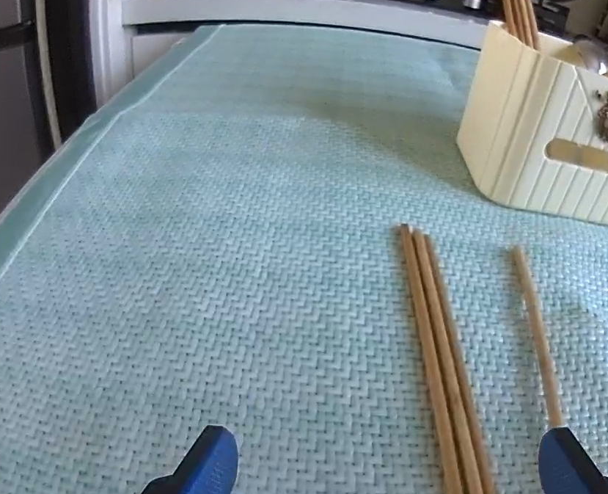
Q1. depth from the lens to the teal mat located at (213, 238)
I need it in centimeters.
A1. about 27.6 centimetres

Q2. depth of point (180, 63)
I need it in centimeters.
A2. about 56.0 centimetres

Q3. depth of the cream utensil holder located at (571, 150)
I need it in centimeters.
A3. about 28.9 centimetres

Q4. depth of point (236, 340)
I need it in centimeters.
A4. about 21.7 centimetres

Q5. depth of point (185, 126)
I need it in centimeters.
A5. about 39.9 centimetres

